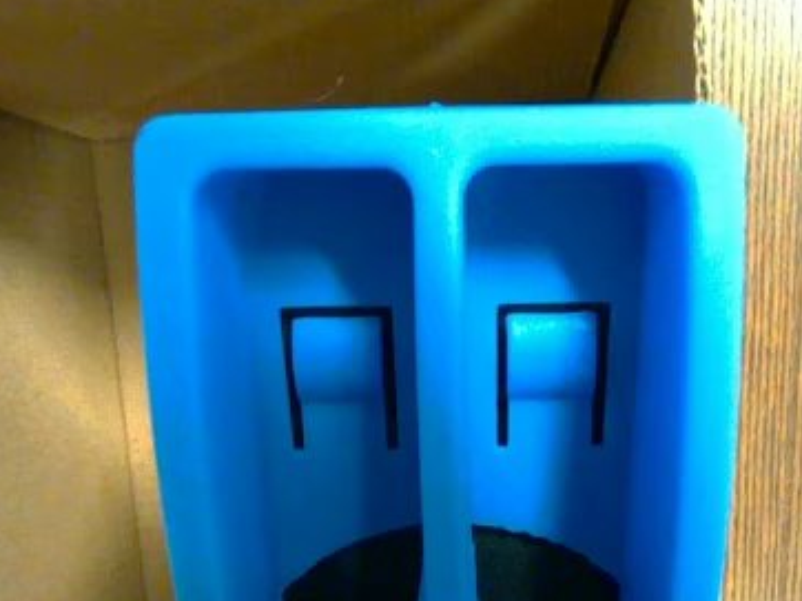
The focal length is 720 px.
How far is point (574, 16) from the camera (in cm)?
12.1
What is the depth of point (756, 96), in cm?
17.3
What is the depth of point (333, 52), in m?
0.13
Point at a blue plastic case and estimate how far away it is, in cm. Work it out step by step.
Pixel: (441, 276)
Opposite edges: (158, 441), (734, 441)
Span in pixels = 734 − 158 = 576 px
True span ≈ 5.0 cm
Depth = focal length × true span ÷ span in pixels = 720 × 5.0 ÷ 576 = 6.2 cm
